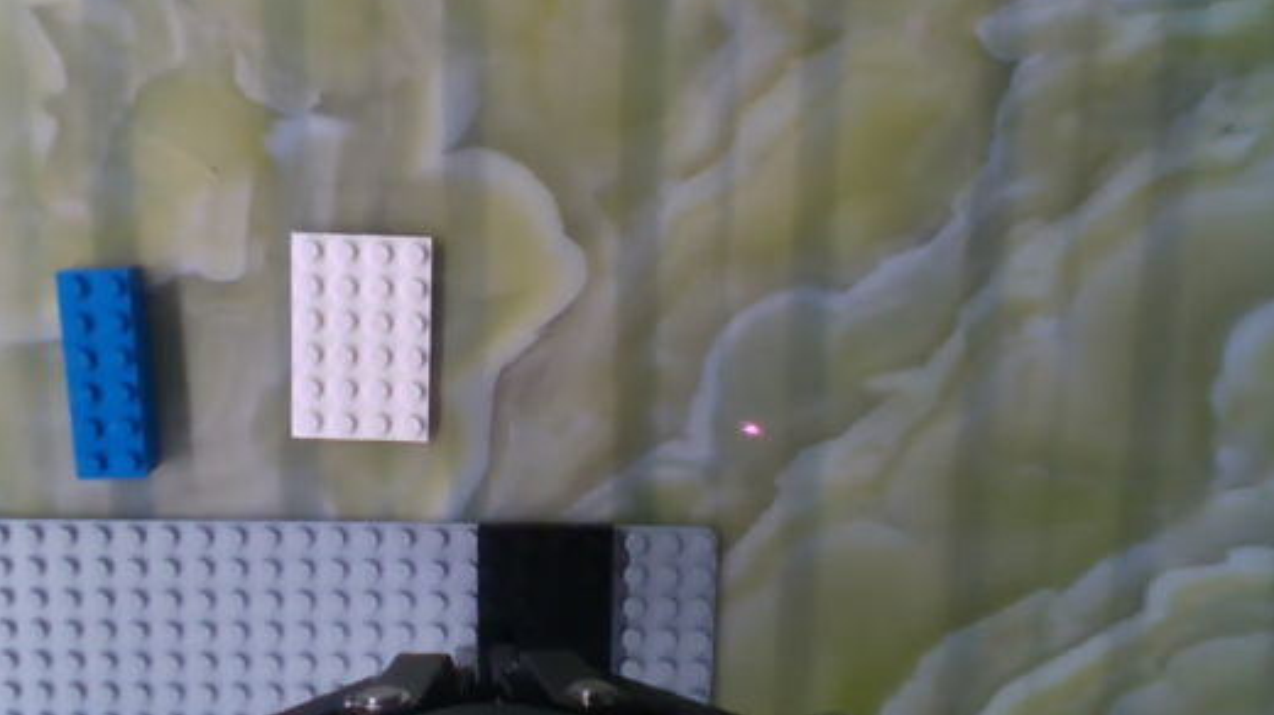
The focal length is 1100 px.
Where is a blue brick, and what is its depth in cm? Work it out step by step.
Position in the image: (116, 444)
Edges: (99, 269), (120, 479)
Apparent size = √((120 - 99)² + (479 - 269)²) = 211 px
True size ≈ 4.8 cm
Distance = focal length · true size / apparent size = 1100 · 4.8 / 211 = 25.0 cm
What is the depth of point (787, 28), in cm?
24.6
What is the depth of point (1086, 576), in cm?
27.0
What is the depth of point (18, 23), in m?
0.246
